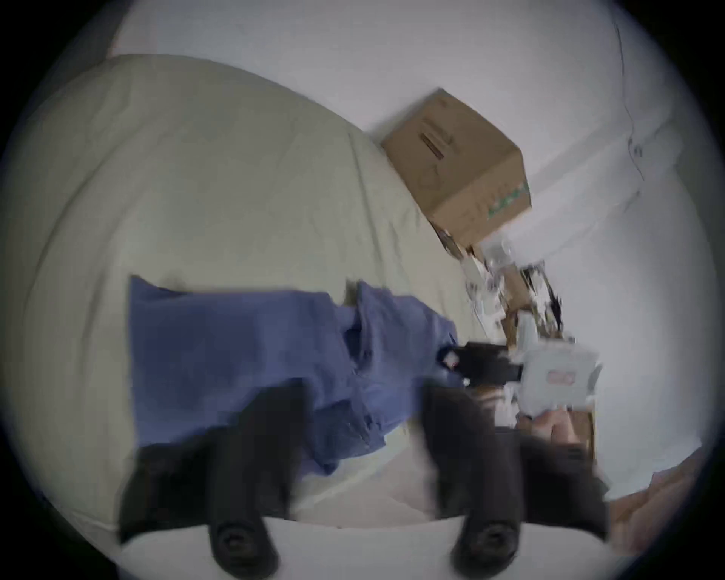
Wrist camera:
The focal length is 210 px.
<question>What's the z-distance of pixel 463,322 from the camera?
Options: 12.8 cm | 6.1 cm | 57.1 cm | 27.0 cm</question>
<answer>57.1 cm</answer>
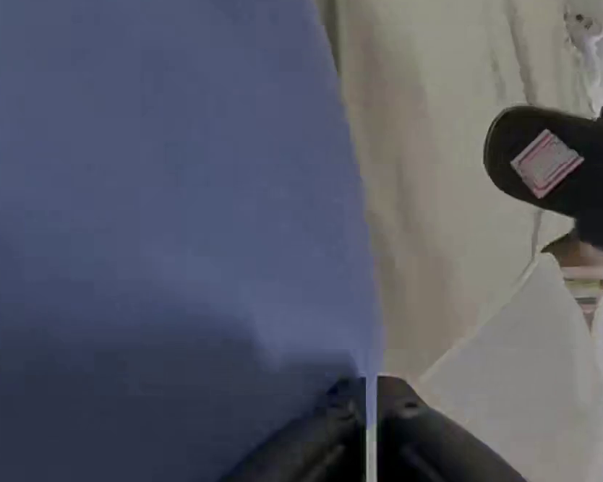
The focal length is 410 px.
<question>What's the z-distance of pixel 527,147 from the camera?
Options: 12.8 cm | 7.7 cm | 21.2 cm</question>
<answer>12.8 cm</answer>
